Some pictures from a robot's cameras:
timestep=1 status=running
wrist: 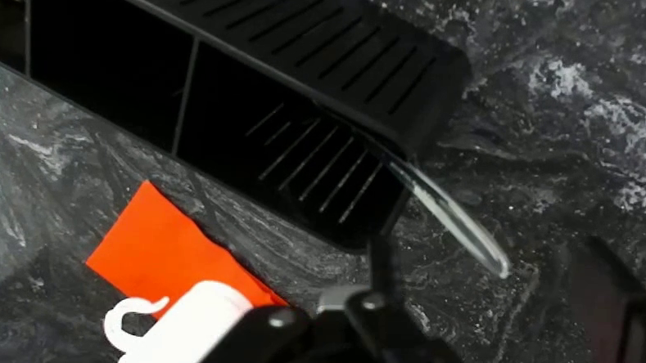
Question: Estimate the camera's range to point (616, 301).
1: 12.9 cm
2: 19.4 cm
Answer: 1

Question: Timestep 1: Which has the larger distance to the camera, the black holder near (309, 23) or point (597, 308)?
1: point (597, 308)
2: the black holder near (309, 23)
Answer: 2

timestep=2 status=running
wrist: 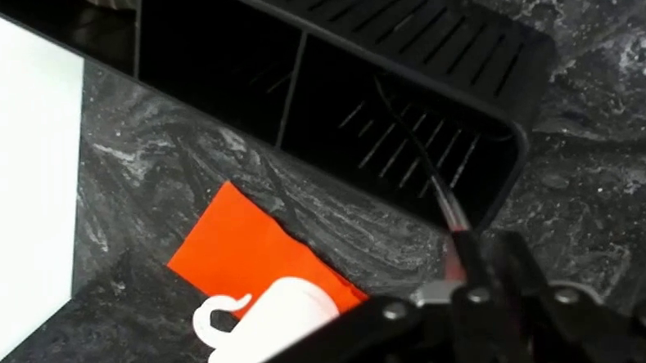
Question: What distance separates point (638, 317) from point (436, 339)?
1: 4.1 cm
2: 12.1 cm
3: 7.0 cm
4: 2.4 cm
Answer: 1

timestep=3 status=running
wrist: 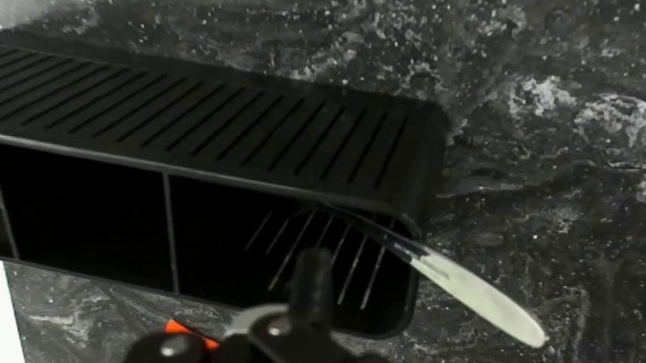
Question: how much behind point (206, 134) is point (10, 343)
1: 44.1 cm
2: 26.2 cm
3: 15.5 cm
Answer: 2

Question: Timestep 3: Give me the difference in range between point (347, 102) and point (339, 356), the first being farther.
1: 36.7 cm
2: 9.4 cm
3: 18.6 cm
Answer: 3

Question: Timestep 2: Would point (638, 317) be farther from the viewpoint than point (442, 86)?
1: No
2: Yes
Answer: 1

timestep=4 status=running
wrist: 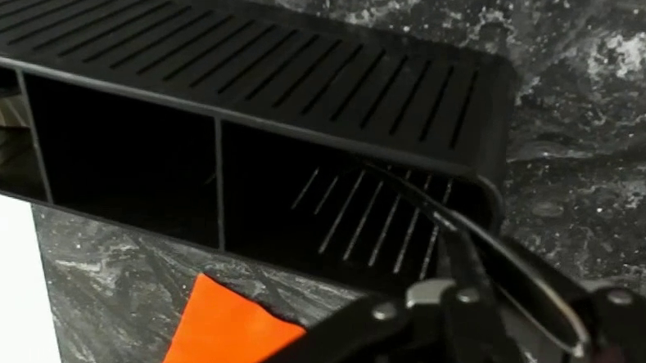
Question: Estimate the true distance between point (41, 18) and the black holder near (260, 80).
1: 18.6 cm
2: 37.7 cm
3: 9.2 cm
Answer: 3

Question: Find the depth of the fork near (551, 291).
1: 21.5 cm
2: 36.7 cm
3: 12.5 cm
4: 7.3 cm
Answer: 3

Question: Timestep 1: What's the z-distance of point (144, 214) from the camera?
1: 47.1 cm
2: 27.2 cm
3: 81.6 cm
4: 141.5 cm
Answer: 1

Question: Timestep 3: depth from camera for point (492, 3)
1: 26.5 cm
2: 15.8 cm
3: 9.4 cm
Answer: 1

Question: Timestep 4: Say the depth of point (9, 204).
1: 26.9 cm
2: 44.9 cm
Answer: 2

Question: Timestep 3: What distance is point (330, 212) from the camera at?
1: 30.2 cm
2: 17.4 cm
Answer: 1

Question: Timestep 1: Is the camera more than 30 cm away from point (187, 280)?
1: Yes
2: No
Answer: 1

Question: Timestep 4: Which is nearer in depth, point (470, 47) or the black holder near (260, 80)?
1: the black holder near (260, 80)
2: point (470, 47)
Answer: 1

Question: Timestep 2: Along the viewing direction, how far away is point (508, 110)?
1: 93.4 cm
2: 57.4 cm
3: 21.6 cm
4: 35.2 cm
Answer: 3

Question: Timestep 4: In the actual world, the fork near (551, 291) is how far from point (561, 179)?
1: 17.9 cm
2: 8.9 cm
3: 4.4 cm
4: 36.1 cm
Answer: 1

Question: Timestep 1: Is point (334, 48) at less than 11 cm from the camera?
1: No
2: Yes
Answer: 1

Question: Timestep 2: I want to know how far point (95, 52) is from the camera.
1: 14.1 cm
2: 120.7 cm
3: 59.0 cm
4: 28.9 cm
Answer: 4

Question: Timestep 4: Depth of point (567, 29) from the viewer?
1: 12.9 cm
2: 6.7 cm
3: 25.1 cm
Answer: 3

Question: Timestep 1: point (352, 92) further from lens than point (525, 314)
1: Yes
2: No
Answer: 2

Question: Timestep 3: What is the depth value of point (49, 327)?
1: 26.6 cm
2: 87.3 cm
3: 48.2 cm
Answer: 3

